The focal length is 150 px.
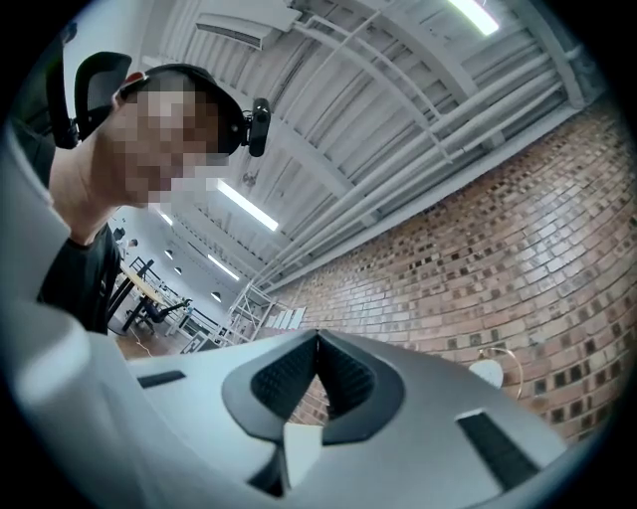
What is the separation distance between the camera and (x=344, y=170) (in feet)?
5.775

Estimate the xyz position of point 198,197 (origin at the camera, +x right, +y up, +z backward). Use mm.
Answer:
(-2929, 1321, -2998)

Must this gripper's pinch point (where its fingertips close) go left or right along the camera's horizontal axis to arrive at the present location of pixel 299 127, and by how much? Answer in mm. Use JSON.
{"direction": "left", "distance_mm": 225}

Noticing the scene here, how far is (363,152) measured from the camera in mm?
1526

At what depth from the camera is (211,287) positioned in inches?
189.86

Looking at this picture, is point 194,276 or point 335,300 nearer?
point 335,300

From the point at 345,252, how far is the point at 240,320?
97.78 inches

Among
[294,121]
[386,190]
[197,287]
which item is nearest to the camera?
[386,190]

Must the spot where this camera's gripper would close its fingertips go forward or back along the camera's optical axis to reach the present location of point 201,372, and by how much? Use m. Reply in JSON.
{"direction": "back", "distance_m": 0.063}

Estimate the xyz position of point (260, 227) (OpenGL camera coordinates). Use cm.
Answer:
(-110.9, 46.0, -275.8)

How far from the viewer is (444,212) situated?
0.963 meters

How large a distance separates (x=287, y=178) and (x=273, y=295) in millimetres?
2492

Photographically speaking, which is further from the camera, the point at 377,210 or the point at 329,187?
the point at 377,210

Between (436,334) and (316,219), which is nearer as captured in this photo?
(436,334)

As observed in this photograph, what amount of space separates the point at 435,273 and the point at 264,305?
3.208m

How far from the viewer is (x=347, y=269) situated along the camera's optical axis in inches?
62.70

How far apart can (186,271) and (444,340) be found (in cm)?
671.0

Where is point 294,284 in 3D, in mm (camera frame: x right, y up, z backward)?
(-433, -611, -2657)

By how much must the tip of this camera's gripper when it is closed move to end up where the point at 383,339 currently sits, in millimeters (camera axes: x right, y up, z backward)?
(388, -462, -652)

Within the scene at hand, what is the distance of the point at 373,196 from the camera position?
141.5 centimetres

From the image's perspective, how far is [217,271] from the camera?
488.6cm

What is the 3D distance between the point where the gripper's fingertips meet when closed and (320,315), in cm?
142.7

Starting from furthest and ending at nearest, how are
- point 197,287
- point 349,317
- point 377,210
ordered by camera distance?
point 197,287, point 377,210, point 349,317

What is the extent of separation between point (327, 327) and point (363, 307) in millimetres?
379

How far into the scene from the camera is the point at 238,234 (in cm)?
348.3

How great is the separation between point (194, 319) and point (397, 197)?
246.91 inches

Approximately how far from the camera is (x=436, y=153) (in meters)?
0.933
